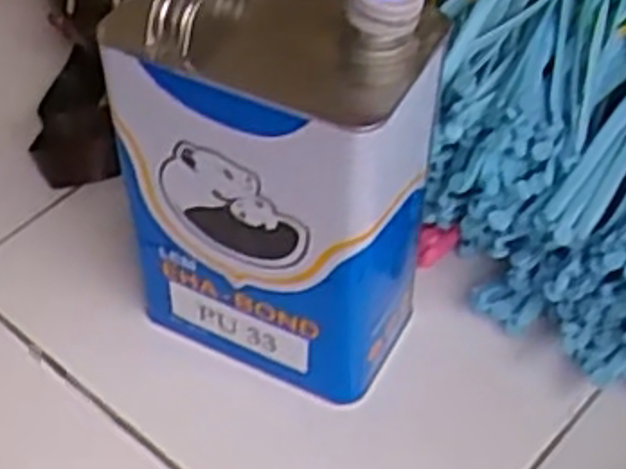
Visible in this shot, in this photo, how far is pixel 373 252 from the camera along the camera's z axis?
710mm

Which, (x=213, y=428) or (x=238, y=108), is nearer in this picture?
(x=238, y=108)

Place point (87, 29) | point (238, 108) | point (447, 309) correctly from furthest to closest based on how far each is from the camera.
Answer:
point (87, 29) → point (447, 309) → point (238, 108)

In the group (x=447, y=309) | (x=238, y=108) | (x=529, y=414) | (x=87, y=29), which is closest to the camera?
(x=238, y=108)

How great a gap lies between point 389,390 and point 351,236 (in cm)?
15.7

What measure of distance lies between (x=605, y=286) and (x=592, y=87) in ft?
0.45

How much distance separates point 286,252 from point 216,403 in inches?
6.06

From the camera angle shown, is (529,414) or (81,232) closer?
(529,414)

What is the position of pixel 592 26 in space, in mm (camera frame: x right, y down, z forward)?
(179, -134, 694)

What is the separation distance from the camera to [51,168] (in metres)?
0.78

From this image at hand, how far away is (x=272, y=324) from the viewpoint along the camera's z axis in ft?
2.09

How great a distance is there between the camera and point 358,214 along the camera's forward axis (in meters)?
0.54

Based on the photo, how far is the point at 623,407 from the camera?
66.3 cm

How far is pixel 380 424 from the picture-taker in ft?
2.16

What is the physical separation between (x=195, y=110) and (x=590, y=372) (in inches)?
12.26

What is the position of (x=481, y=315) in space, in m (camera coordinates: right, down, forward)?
(0.111, 0.054, 0.701)

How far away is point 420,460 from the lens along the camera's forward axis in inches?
25.35

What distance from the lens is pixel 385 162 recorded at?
0.52 metres

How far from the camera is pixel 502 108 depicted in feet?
2.13

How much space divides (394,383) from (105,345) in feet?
0.66

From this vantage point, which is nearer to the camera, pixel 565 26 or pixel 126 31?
pixel 126 31

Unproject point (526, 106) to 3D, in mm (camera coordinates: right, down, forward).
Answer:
(131, -79, 658)

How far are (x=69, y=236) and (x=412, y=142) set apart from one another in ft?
1.05
